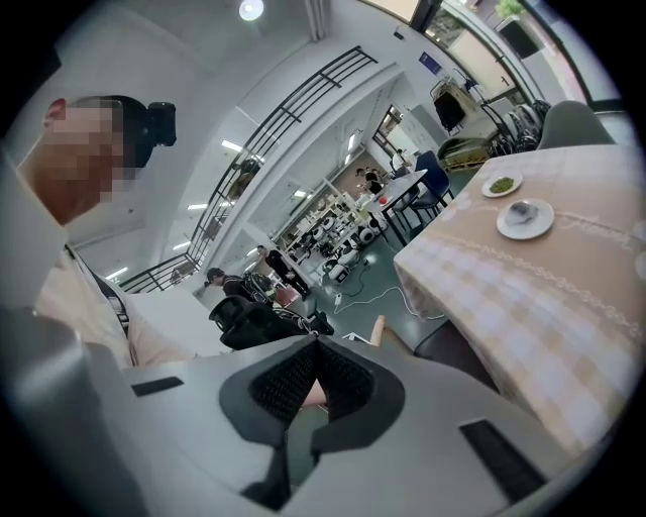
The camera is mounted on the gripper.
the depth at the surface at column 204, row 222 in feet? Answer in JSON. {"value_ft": 12.4}
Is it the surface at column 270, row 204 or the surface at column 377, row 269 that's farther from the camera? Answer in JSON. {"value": "surface at column 270, row 204"}
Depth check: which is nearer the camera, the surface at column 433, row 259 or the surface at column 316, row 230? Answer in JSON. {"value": "surface at column 433, row 259"}
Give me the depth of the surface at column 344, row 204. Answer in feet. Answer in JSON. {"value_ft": 10.8}
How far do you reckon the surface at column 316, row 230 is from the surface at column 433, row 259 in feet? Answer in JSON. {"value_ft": 10.4}
